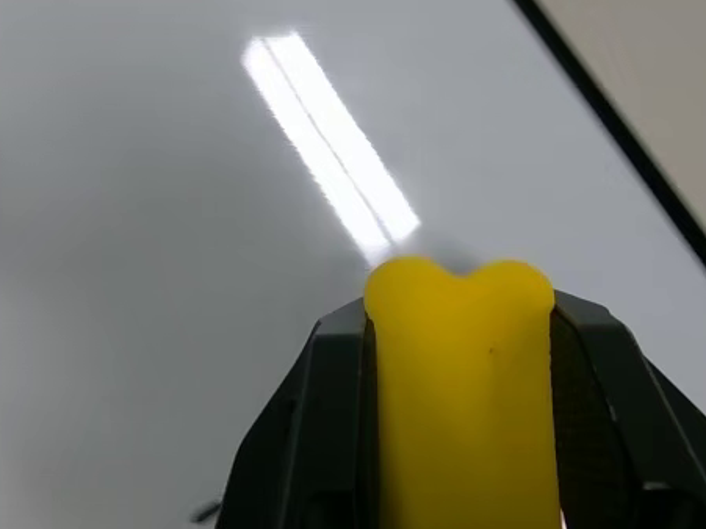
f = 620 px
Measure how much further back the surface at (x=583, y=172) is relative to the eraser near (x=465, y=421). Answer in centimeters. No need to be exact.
4 cm
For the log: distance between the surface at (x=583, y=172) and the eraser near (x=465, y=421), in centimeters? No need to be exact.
6 cm
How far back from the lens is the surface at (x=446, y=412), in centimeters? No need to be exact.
8 cm
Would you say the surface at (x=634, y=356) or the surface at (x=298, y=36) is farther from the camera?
the surface at (x=298, y=36)
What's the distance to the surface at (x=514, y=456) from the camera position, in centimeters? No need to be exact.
8 cm
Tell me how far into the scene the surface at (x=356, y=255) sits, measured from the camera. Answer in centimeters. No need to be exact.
12 cm
